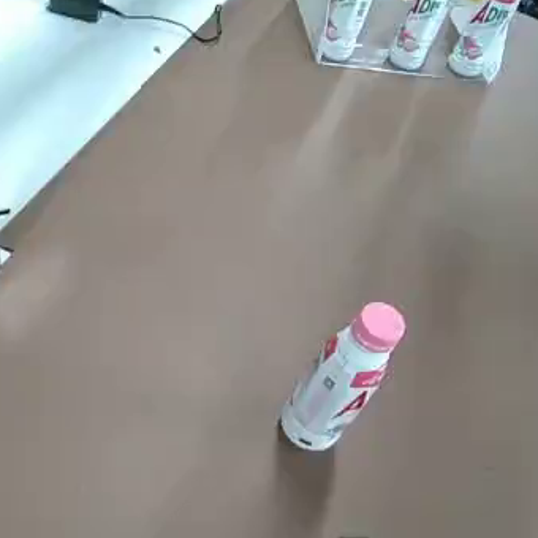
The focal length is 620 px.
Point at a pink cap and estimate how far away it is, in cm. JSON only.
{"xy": [378, 325], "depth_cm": 50.7}
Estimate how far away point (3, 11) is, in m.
1.022
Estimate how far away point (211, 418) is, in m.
0.663
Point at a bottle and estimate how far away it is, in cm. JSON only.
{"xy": [329, 396], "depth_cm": 56.9}
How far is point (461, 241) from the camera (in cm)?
88.5
